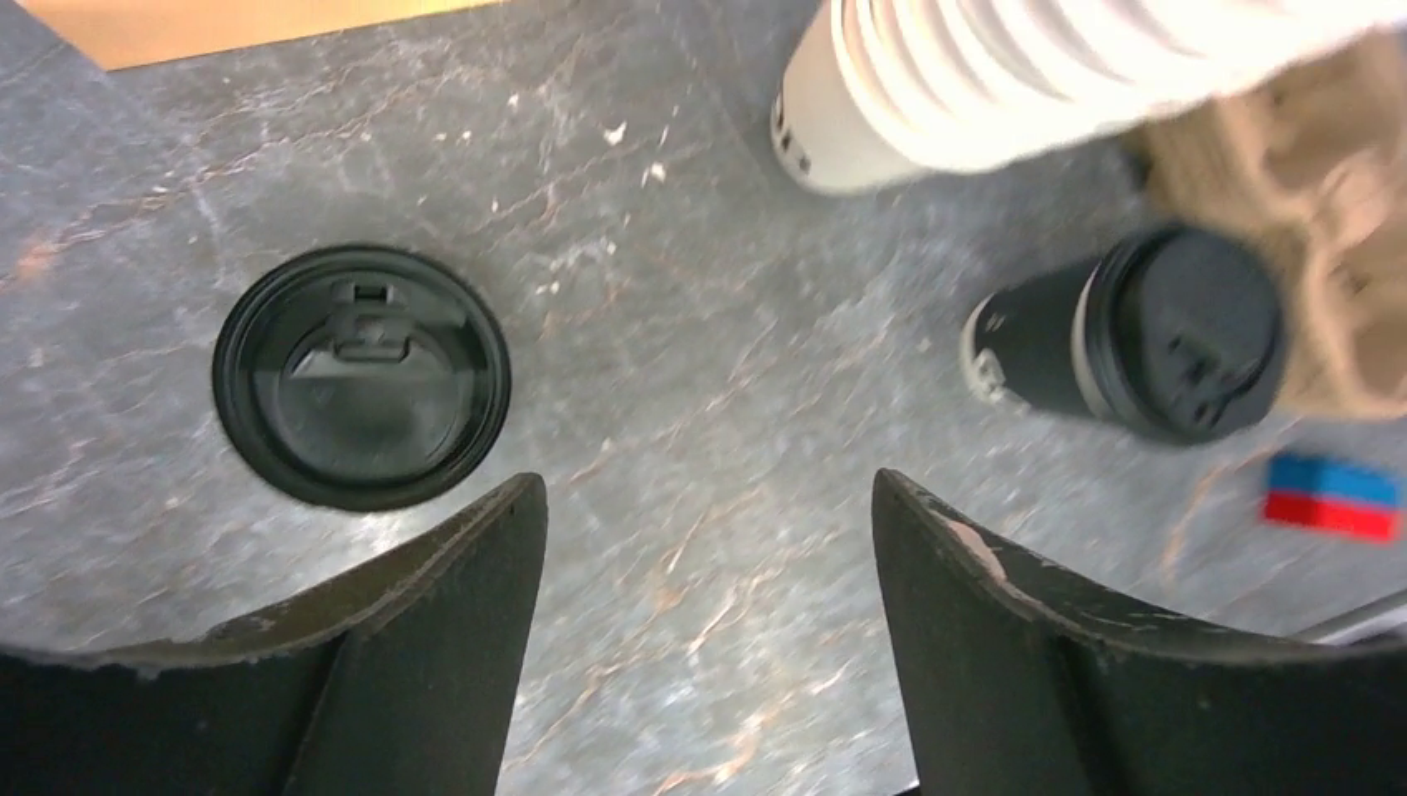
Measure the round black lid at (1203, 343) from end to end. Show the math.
Real span ≈ 7.9 cm
Opposite edges: (1167, 230), (1232, 432)
Span in pixels = sqrt((1232 - 1167)^2 + (432 - 230)^2) = 212 px
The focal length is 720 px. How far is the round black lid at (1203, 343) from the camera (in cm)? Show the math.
Distance from the camera = focal length * real span / span in pixels = 720 * 7.9 / 212 = 26.8 cm
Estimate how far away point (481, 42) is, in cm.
31.2
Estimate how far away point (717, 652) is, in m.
0.343
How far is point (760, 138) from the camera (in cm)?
34.5
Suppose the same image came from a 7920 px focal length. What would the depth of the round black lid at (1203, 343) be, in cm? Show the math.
Distance from the camera = focal length * real span / span in pixels = 7920 * 7.9 / 212 = 295.1 cm
